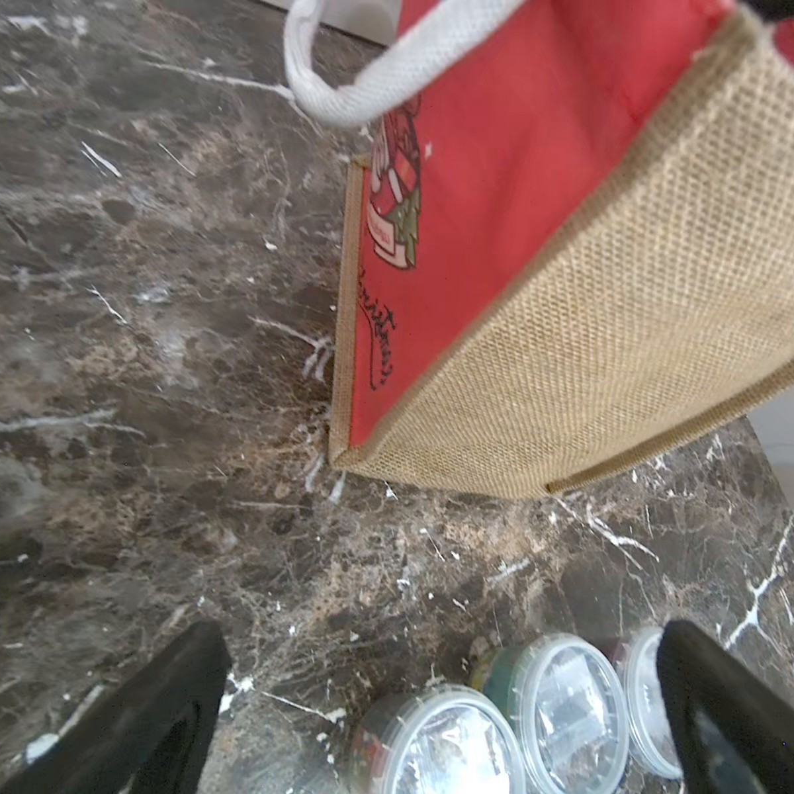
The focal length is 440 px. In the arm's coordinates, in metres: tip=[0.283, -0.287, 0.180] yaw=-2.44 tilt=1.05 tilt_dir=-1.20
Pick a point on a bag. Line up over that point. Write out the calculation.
Bag: at (628, 238)
Spot straight below the gripper: (278, 648)
Offset right in the picture ~ 0.041 m
Offset up in the picture ~ 0.099 m
Picture right, in the arm's axes = (cos(yaw), sin(yaw)) = (cos(-2.44), sin(-2.44)) = (-0.764, -0.645)
Picture up, in the arm's axes = (-sin(yaw), cos(yaw)) = (0.645, -0.764)
Move = offset right * picture right + offset up * picture up = 0.041 * (-0.764, -0.645) + 0.099 * (0.645, -0.764) = (0.033, -0.102) m
New position = tip + move = (0.283, -0.287) + (0.033, -0.102) = (0.316, -0.389) m
Length of the move = sqrt(0.033**2 + (-0.102)**2) = 0.107 m
Lined up already (within 0.02 m)? 0.107 >= 0.02, so no
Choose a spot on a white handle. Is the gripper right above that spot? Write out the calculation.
White handle: at (452, 37)
Spot straight below the gripper: (278, 648)
Offset right in the picture ~ -0.013 m, ignoring height (the point only appears right of the landing spot because of the viewpoint)
Offset up in the picture ~ 0.160 m
Picture right, in the arm's axes = (cos(yaw), sin(yaw)) = (cos(-2.44), sin(-2.44)) = (-0.764, -0.645)
Picture up, in the arm's axes = (-sin(yaw), cos(yaw)) = (0.645, -0.764)
Move = offset right * picture right + offset up * picture up = -0.013 * (-0.764, -0.645) + 0.160 * (0.645, -0.764) = (0.113, -0.114) m
New position = tip + move = (0.283, -0.287) + (0.113, -0.114) = (0.396, -0.401) m
Length of the move = sqrt(0.113**2 + (-0.114)**2) = 0.161 m
Lined up (within 0.02 m)? 0.161 >= 0.02, so no
